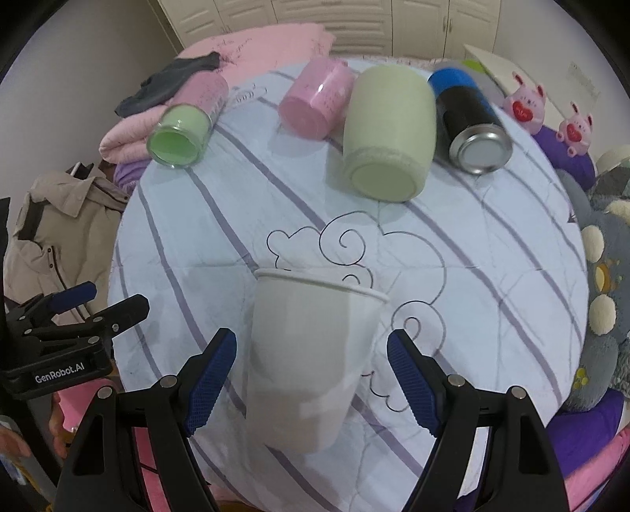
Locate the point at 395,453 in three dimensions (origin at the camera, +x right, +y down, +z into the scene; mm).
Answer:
(58, 126, 124)

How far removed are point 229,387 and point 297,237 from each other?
126 mm

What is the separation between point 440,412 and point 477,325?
0.113 m

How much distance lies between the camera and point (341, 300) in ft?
0.338

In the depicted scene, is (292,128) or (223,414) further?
(292,128)

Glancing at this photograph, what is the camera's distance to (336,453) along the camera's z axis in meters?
0.131

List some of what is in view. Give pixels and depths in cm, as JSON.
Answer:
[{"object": "round striped table", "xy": [491, 284], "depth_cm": 15.0}, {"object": "pale green cup", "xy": [390, 133], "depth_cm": 13.7}, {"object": "pink cup", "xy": [315, 102], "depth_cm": 17.4}, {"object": "white paper cup", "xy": [310, 354], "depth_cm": 10.5}, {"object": "green-lined jar", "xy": [181, 129], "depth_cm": 19.3}]

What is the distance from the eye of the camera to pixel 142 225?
0.227 m

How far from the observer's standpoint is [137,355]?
17.6 cm

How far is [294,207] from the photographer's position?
0.198 meters

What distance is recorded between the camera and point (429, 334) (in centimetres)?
14.8

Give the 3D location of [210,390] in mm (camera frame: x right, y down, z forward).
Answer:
(-40, 48, 81)

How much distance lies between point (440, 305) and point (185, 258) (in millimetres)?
213

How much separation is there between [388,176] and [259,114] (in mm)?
197

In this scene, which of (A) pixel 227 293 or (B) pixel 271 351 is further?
(A) pixel 227 293

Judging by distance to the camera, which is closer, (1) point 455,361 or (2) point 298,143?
(1) point 455,361

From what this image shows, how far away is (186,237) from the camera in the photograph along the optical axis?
0.207 meters

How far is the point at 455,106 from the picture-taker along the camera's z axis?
0.151 meters
